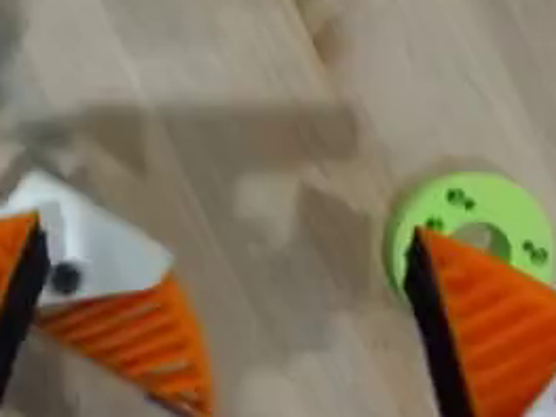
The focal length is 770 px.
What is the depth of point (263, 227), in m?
0.42
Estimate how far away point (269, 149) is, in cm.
41.5
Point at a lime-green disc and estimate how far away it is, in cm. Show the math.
Position in the image: (470, 206)
Edges: (388, 232), (551, 225)
Size in the image = √((551 - 388)² + (232 - 225)²) = 163 px
Physical size ≈ 8.5 cm
Depth = focal length · physical size / size in the image = 770 · 8.5 / 163 = 40.2 cm
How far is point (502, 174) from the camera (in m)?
0.42
